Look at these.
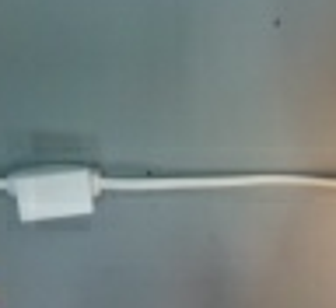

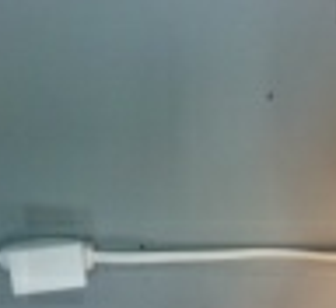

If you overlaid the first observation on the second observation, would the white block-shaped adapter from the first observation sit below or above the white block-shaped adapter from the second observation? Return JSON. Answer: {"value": "above"}
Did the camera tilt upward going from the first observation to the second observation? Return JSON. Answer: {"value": "yes"}
